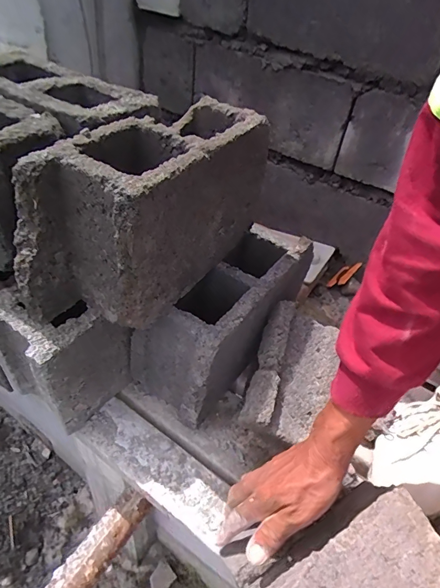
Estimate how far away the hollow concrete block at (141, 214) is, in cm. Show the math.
Edge pixels: (11, 176), (263, 176)
Physical size: about 30.1 cm
Size in pixels = 263 - 11 = 252 px
Focal length: about 400 px
Distance = focal length * physical size / size in pixels = 400 * 30.1 / 252 = 47.8 cm
